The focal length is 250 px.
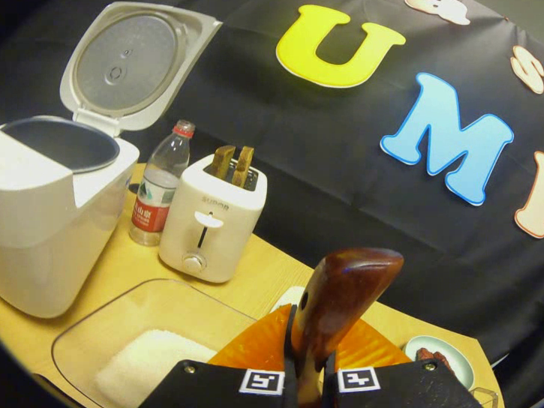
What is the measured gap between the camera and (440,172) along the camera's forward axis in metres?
0.503

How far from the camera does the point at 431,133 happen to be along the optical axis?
0.497 meters

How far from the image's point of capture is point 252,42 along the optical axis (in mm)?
564

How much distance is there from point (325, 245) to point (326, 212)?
0.099 meters

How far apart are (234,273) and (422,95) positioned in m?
0.653

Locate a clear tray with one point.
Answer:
(125,327)

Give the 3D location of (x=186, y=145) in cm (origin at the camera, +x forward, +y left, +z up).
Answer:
(31.9, 12.3, 9.2)

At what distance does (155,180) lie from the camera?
0.318 m

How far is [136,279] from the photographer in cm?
28.5

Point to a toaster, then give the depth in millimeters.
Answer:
(211, 218), 303 millimeters

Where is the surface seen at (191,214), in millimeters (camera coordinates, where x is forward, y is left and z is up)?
(303, 105, -16)

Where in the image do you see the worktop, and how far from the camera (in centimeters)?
(268, 282), 41.0 centimeters

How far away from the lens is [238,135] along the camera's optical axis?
0.622 meters

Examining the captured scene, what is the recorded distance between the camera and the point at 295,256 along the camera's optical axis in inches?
24.94

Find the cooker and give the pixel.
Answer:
(31, 218)

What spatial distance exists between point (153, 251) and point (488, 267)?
2.711 feet

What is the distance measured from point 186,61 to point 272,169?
1.278ft

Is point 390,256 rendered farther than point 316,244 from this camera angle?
No

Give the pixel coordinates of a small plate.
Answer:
[455,362]

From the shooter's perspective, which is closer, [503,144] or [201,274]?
[201,274]

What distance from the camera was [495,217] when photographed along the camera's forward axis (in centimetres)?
45.9

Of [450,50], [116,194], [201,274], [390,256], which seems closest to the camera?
[390,256]

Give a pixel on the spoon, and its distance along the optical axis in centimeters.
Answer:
(335,301), 7.0 centimeters
